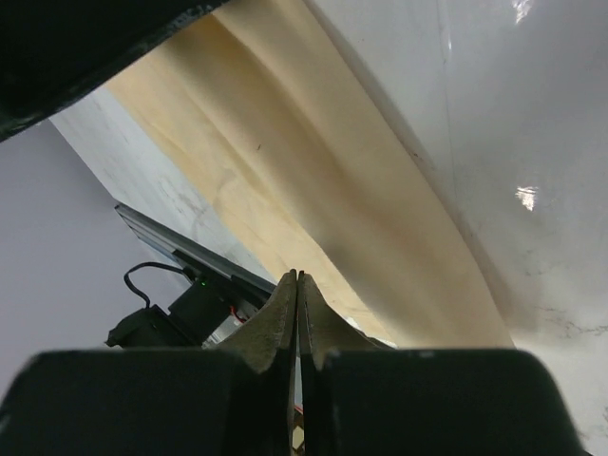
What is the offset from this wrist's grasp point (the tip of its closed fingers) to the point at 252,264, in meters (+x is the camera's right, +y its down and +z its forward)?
(-0.045, 0.012, 0.197)

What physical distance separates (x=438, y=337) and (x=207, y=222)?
0.256 meters

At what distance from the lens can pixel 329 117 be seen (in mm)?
125

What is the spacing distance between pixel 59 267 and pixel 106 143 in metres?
0.345

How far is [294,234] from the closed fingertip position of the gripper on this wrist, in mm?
76

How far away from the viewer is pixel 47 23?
0.283 feet

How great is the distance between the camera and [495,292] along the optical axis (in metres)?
0.149

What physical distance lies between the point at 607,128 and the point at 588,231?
3.3 centimetres

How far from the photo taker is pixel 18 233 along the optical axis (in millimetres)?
575

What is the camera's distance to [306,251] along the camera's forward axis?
0.742 feet

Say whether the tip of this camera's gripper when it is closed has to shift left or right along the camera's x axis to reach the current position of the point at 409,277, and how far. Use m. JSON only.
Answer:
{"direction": "right", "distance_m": 0.041}

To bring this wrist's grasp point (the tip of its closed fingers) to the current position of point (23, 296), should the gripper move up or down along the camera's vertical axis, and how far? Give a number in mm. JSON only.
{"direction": "down", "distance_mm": 91}

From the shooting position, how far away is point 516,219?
119 millimetres

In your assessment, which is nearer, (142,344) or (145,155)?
(145,155)

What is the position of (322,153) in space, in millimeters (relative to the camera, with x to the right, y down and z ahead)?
(7, -27, 133)

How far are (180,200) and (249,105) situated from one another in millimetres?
249

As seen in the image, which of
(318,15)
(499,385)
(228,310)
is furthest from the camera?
(228,310)

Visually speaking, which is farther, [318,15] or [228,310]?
[228,310]

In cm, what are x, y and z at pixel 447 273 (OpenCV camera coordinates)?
(5.3, 1.6, 13.5)

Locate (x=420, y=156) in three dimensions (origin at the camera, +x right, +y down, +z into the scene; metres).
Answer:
(0.041, -0.025, 0.128)

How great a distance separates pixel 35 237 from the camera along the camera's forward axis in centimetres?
59.4

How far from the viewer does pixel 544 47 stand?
0.083 meters

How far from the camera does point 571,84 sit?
0.277 feet

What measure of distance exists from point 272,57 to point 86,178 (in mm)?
615

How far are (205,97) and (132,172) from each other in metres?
0.311

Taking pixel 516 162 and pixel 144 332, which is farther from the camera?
pixel 144 332

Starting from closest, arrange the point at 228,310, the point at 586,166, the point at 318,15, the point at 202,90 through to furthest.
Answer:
the point at 586,166 → the point at 318,15 → the point at 202,90 → the point at 228,310
